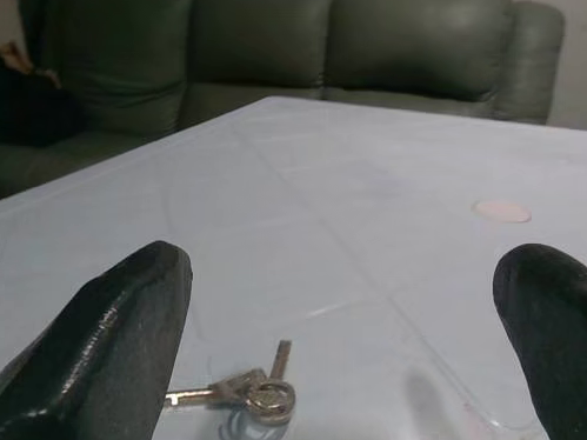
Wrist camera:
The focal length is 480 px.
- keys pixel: (247,394)
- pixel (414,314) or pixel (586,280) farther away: pixel (414,314)
